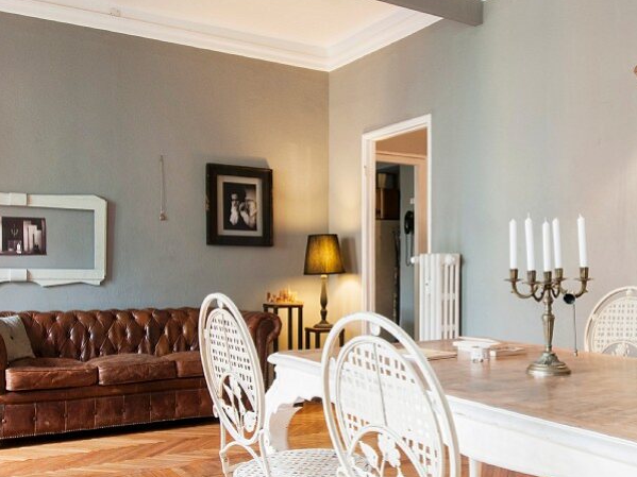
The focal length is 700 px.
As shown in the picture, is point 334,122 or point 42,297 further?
point 334,122

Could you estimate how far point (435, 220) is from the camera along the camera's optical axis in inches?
204

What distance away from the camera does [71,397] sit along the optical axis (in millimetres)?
4658

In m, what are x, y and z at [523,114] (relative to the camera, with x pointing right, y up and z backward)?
(1.30, 0.79, -4.34)

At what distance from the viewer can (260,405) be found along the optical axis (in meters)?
1.96

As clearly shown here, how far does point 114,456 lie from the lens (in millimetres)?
4267

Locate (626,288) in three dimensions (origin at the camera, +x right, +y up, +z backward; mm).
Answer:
(1280, -207, -2780)

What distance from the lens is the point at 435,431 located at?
1315mm

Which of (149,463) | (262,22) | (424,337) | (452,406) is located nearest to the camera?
(452,406)

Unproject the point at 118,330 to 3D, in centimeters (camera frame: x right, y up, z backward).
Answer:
(-144, -68, -538)

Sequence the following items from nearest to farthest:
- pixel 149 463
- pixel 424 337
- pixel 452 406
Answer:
pixel 452 406, pixel 149 463, pixel 424 337

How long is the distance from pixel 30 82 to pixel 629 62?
4169 mm

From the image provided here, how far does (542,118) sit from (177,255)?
3177 millimetres

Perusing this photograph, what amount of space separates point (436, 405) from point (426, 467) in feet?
0.56

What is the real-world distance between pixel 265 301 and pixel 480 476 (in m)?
3.33

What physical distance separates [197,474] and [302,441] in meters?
0.78

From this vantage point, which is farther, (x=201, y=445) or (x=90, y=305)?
(x=90, y=305)

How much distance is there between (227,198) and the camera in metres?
6.11

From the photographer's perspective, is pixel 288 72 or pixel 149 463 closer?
pixel 149 463

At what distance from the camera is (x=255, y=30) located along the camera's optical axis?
615 cm

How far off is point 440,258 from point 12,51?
342 centimetres

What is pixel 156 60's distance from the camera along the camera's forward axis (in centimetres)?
590

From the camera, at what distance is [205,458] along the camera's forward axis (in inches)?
163
